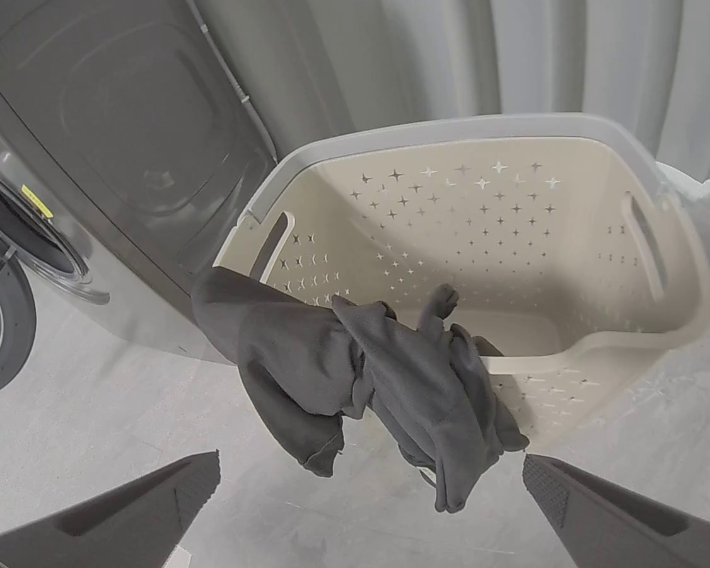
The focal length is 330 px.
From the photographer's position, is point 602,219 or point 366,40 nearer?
point 602,219

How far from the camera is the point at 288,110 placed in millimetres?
655

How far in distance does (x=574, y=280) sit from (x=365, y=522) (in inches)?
17.73

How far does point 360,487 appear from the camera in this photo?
0.445 metres

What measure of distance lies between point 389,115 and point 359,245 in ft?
1.310

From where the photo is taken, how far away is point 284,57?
57.3cm

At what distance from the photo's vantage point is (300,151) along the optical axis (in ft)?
1.233

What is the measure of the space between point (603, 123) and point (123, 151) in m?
0.555

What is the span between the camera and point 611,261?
28.4 cm

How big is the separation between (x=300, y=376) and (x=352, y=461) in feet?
1.114

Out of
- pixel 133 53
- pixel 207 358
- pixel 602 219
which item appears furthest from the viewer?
pixel 207 358

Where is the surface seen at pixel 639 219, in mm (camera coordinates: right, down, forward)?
(242, -57, 222)

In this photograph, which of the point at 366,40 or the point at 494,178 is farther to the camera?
the point at 366,40

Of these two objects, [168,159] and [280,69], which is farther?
[280,69]

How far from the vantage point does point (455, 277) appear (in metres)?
0.496

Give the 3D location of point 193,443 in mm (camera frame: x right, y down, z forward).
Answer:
(-330, 321, 583)

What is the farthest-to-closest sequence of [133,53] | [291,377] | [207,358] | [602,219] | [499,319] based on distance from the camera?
[207,358] > [499,319] > [133,53] > [602,219] > [291,377]

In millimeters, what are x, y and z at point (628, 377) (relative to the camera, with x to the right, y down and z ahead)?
(179, 60, 170)

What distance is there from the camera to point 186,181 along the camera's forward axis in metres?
0.467

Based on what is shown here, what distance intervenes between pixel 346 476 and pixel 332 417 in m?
0.282

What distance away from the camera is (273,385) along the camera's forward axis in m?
0.228

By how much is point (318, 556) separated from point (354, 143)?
0.571 m

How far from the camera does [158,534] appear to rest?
6.2 cm
